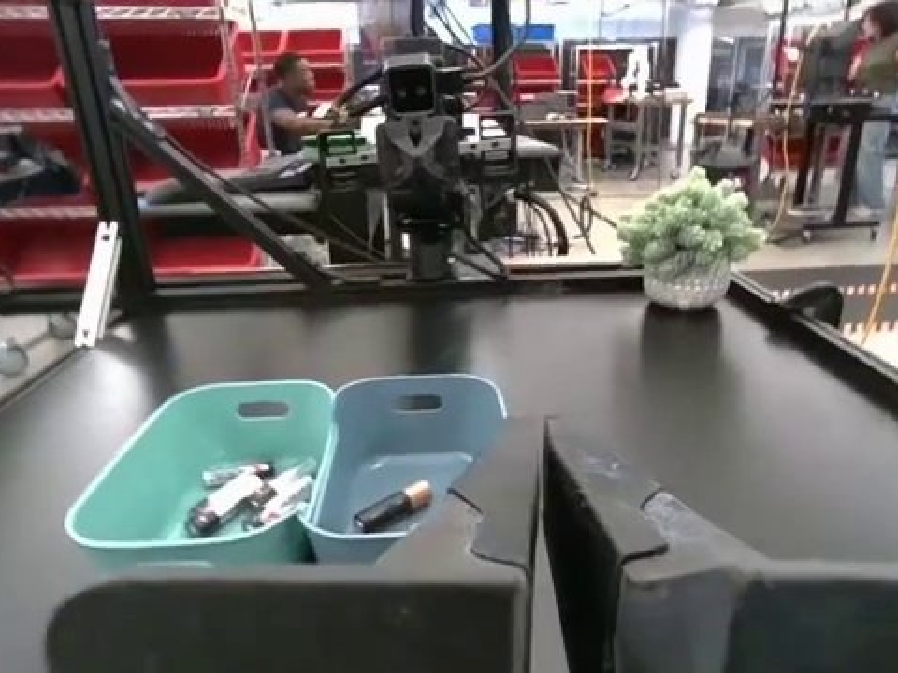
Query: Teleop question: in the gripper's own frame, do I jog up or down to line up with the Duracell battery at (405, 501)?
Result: In the gripper's frame, pointing straight at the Duracell battery at (405, 501) requires the gripper to move down.
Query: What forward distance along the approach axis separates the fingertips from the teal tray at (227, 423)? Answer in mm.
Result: The axial distance from the jaws to the teal tray at (227, 423) is 305 millimetres.
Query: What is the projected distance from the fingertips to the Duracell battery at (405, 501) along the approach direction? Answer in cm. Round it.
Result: Moving straight along its axis, the tool tip reaches the level of the Duracell battery at (405, 501) after 21 centimetres.
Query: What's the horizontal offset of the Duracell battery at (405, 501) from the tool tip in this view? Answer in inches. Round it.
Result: The TCP must translate sideways to align with the Duracell battery at (405, 501), by 2 inches left.
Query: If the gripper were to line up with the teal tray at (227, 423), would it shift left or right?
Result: To reach the teal tray at (227, 423), the hand has to go left.
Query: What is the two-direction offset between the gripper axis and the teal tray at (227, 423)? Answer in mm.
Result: The sideways and vertical offset from the gripper's axis to the teal tray at (227, 423) is 195 millimetres left and 161 millimetres down.
